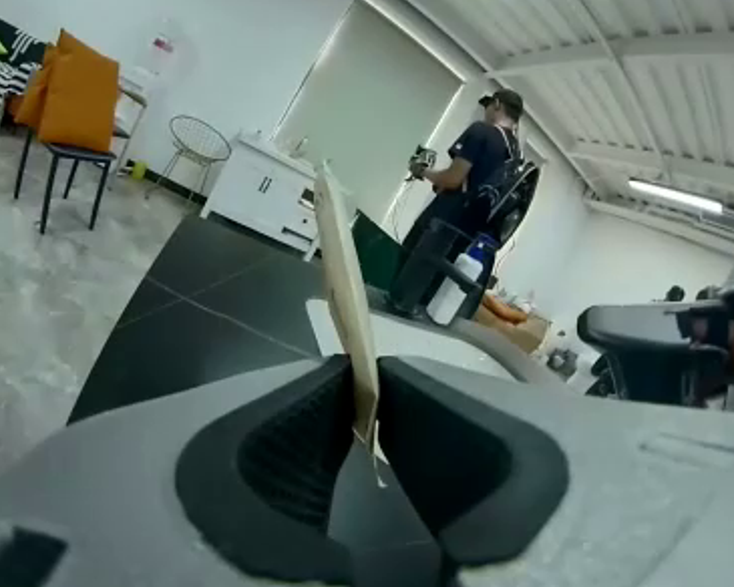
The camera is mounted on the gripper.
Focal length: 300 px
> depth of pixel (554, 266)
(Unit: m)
Approximately 4.831 m.
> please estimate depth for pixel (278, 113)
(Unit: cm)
Roughly 237.6 cm.
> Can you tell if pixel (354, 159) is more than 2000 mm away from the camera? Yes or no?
Yes.
